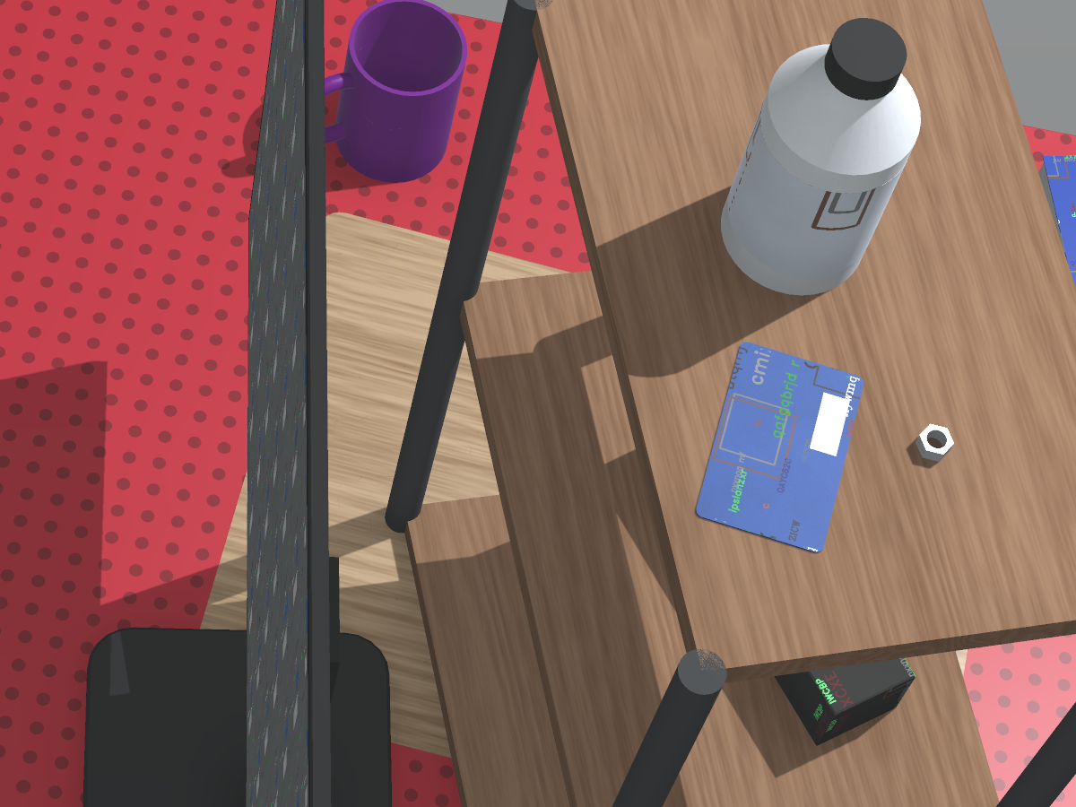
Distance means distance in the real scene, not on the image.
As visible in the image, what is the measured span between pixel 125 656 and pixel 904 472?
0.61m

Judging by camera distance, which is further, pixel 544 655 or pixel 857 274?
pixel 544 655

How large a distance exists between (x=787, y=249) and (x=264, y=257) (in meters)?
0.39

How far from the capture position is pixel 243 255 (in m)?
1.91

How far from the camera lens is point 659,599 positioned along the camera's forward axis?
60.49 inches

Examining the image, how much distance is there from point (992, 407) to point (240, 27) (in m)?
0.81

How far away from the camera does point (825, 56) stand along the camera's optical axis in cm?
124.2

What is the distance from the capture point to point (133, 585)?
5.887ft

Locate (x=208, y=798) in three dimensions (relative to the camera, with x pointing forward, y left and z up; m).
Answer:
(1.730, 0.181, -0.217)

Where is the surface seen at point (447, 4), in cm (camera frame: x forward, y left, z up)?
(236.6, 6.8, 30.0)

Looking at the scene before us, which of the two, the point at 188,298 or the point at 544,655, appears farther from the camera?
the point at 188,298

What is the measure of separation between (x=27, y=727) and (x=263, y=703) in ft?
0.98

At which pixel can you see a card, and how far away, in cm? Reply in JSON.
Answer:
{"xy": [780, 447], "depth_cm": 129.1}

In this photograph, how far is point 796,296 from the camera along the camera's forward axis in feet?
4.36

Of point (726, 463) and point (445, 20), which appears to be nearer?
point (726, 463)

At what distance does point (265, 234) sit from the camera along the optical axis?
1597 mm

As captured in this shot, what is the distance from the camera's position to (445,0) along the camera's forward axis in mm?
2362

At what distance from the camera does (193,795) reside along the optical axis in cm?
172.9

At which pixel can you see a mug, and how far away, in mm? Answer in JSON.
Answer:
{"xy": [403, 62], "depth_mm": 1953}
